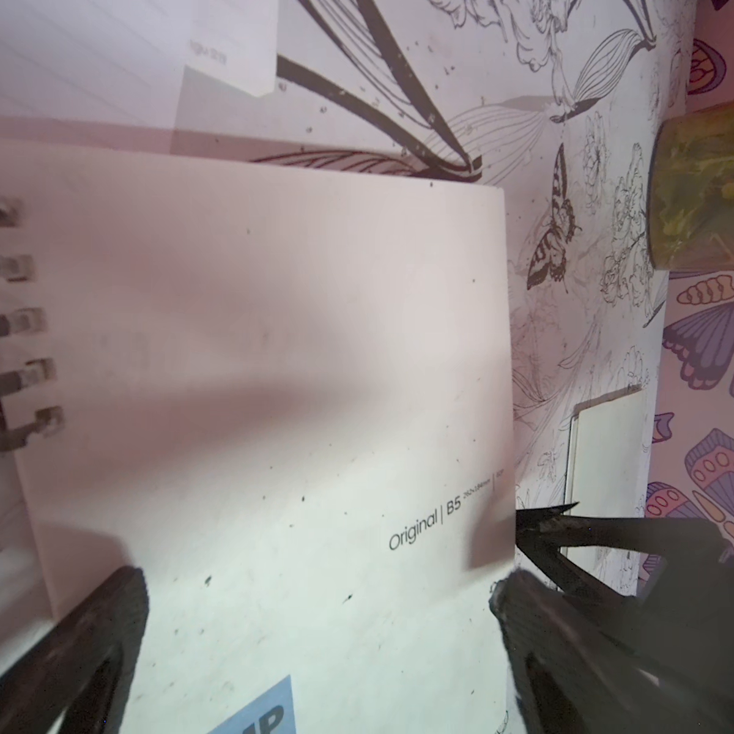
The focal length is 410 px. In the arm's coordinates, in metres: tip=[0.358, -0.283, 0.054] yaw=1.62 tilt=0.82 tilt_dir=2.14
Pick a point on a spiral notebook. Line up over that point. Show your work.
Spiral notebook: at (243, 329)
Going straight down, the gripper lands at: (261, 544)
Error right in the image ≈ -0.004 m
Error up in the image ≈ 0.056 m
Image right, in the arm's axes = (cos(yaw), sin(yaw)) = (cos(1.62), sin(1.62)) = (-0.049, 0.999)
Image up, in the arm's axes = (-sin(yaw), cos(yaw)) = (-0.999, -0.049)
Move = error right · image right + error up · image up = -0.004 · (-0.049, 0.999) + 0.056 · (-0.999, -0.049) = (-0.056, -0.007) m
Goal = tip + move = (0.358, -0.283) + (-0.056, -0.007) = (0.302, -0.290) m
Distance to move = √((-0.056)² + (-0.007)²) = 0.056 m
Lined up already (within 0.02 m)? 0.056 ≥ 0.02, so no
